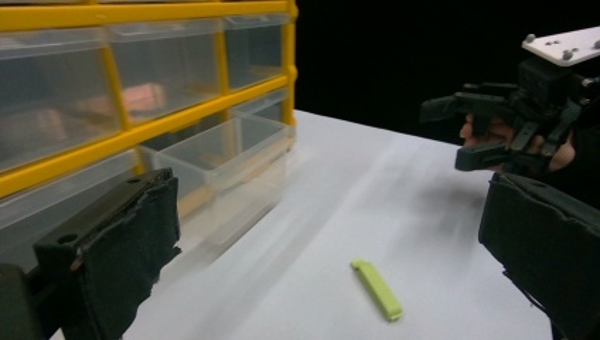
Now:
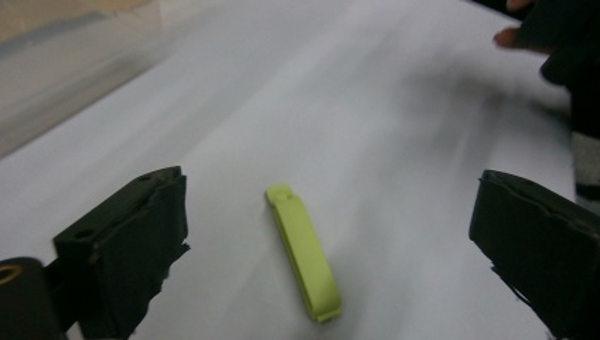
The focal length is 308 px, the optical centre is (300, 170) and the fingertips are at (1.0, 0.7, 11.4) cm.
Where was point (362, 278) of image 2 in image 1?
[412, 301]
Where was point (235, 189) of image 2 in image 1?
[334, 263]
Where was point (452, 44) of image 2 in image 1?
[444, 171]
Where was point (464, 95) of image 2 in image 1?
[456, 200]
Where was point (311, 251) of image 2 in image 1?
[382, 286]
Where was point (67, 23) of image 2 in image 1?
[227, 189]
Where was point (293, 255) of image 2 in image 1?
[373, 289]
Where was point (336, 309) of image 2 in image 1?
[400, 312]
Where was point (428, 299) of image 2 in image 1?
[453, 309]
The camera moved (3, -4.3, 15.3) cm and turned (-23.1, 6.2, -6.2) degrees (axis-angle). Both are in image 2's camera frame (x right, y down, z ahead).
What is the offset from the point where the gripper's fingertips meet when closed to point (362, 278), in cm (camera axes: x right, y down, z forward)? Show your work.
Match in image 1: (412, 301)
Lens distortion: small
Corrected for the turn = (412, 301) rotated by (23.1, -6.2, 6.2) degrees = (361, 176)
Shift in y = 176 − 278 = -102 px
Pixels from centre = 176 − 170 = 6 px
Depth = (focal length × move down − pixels from centre × move ahead) ÷ shift = (308 × (-4.3) − 6 × 15.3) ÷ (-102) = (-1324.4 − 91.8) ÷ (-102) = -1416.2 ÷ (-102) = 13.9 cm
Right of the camera = (x − centre x) × depth ÷ focal length = (362 − 300) × 13.9 ÷ 308 = 2.8 cm
Down from the camera = (y − centre y) × depth ÷ focal length = (278 − 170) × 13.9 ÷ 308 = 4.9 cm
Offset = (right, down, depth) − fingertips = (2.8, 4.9, 13.9) − (1.0, 0.7, 11.4) = (1.8, 4.2, 2.5) cm
If I closed now, would that point be between the fingertips? no
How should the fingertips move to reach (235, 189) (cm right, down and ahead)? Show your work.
Match in image 1: (334, 263)
Lens distortion: small
Corrected for the turn = (334, 263) rotated by (23.1, -6.2, 6.2) degrees = (296, 137)
Shift in x = 296 − 235 = 61 px
Pixels from centre = 296 − 300 = -4 px
Depth = (focal length × move right − pixels from centre × move ahead) ÷ shift = (308 × 3 − (-4) × 15.3) ÷ 61 = (924 − (-61.2)) ÷ 61 = 985.2 ÷ 61 = 16.2 cm
Right of the camera = (x − centre x) × depth ÷ focal length = (235 − 300) × 16.2 ÷ 308 = -3.4 cm
Down from the camera = (y − centre y) × depth ÷ focal length = (189 − 170) × 16.2 ÷ 308 = 1.0 cm
Offset = (right, down, depth) − fingertips = (-3.4, 1.0, 16.2) − (1.0, 0.7, 11.4) = (-4.4, 0.3, 4.8) cm
If I closed now, would that point be between the fingertips? no
